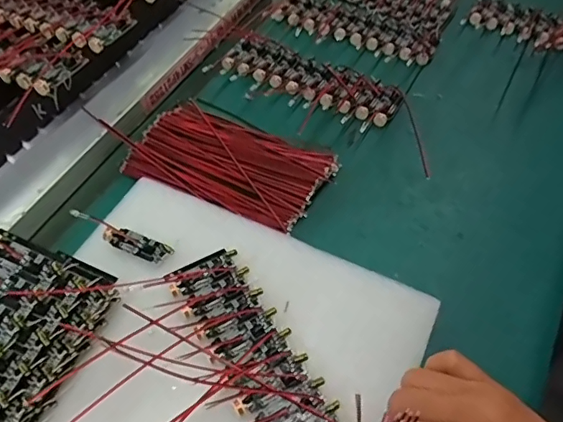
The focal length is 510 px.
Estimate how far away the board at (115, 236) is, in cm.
32.2
